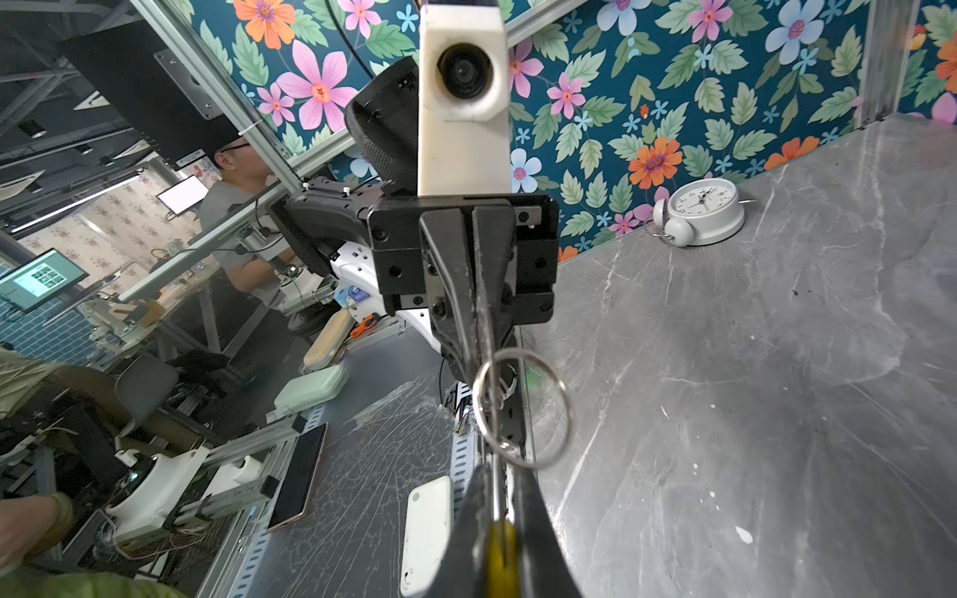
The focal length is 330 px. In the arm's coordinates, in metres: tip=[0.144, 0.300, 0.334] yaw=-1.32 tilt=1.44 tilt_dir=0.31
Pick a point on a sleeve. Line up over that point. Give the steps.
Sleeve: at (501, 556)
Where the gripper would land: (497, 480)
Offset right in the picture: about 0.010 m
Offset up in the picture: about -0.023 m
Picture right, in the arm's axes = (cos(yaw), sin(yaw)) = (cos(-1.32), sin(-1.32)) = (0.248, -0.969)
Picture up, in the arm's axes = (-sin(yaw), cos(yaw)) = (0.969, 0.248)
Move = offset right * picture right + offset up * picture up = 0.010 * (0.248, -0.969) + (-0.023) * (0.969, 0.248) = (-0.020, -0.015) m
New position = tip + move = (0.144, 0.300) + (-0.020, -0.015) = (0.124, 0.285) m
Distance to move = sqrt((-0.020)^2 + (-0.015)^2) = 0.025 m
Lined up already (within 0.02 m)? 0.025 >= 0.02, so no
